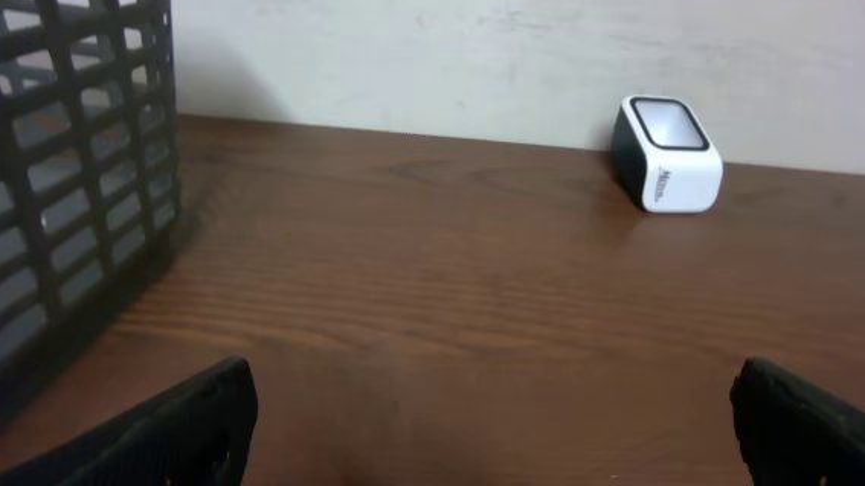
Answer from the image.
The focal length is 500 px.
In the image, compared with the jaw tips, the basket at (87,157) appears higher.
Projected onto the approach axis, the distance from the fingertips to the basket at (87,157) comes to 17.3cm.
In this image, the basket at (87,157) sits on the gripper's left.
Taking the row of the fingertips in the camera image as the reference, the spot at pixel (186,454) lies below it.
